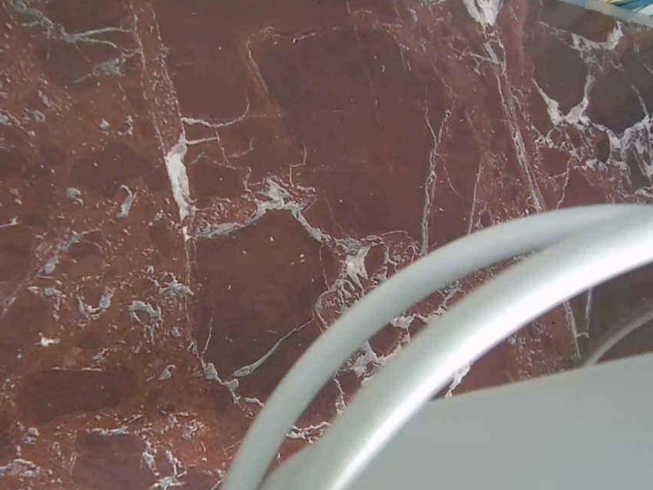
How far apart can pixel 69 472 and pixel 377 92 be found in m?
0.289

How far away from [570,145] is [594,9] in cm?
16.7

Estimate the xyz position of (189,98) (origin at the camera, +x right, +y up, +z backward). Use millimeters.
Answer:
(-77, 74, -282)

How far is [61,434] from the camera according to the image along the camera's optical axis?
0.669ft

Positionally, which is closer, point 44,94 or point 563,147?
point 44,94

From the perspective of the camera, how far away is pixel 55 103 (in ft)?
0.772

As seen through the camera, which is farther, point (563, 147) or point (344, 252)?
point (563, 147)

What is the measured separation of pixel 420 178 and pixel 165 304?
0.204 m

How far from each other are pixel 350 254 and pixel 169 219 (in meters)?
0.118

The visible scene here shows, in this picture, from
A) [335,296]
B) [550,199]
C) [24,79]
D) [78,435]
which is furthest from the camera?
[550,199]

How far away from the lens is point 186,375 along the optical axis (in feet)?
0.809

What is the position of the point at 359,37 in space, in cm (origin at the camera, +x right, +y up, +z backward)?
(1.6, 12.5, -37.1)

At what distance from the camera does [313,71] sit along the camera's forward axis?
1.116ft

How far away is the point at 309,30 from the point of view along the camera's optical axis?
34.5 cm

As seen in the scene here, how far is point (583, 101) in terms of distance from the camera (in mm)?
520

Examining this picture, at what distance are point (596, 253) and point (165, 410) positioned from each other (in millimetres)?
214

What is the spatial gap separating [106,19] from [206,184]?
0.305ft

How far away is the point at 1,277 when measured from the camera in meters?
0.203

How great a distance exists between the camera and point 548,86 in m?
0.492

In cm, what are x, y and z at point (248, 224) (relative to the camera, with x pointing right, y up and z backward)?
(-4.6, 1.0, -28.8)

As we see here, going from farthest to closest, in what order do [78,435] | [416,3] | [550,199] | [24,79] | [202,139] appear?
1. [550,199]
2. [416,3]
3. [202,139]
4. [24,79]
5. [78,435]

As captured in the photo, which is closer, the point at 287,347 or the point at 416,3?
the point at 287,347

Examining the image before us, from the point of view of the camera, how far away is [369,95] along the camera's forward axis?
365mm
